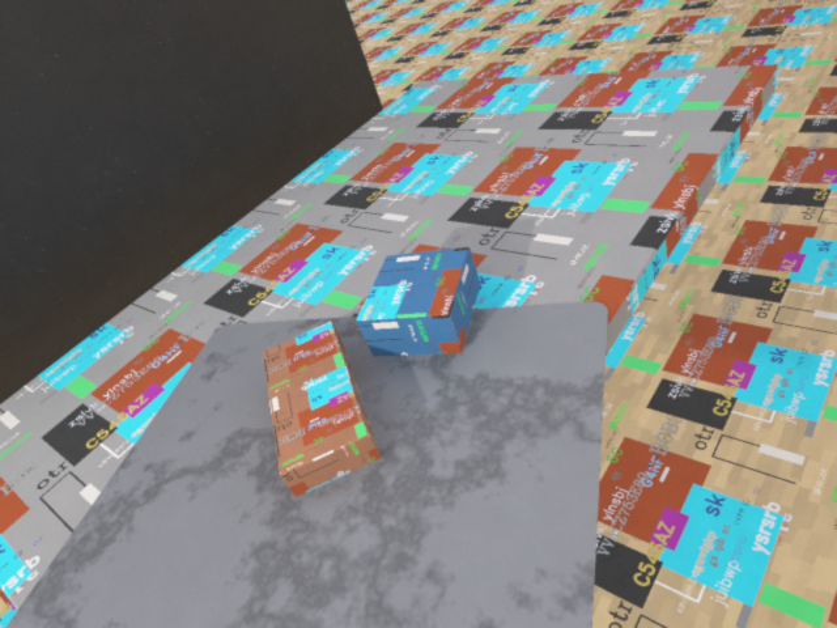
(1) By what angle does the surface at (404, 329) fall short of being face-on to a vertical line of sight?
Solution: Roughly 90°.
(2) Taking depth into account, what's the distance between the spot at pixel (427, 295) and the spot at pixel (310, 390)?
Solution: Roughly 122 mm.
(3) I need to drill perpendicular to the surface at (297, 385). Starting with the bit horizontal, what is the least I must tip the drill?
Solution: Roughly 90°.
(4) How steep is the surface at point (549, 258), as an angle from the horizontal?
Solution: Roughly 0°.
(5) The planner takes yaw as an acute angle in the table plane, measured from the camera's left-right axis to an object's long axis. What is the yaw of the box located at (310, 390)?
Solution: Roughly 73°.
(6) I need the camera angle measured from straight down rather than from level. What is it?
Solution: Roughly 53°.
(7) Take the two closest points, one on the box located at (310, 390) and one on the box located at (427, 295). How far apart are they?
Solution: Roughly 22 mm.
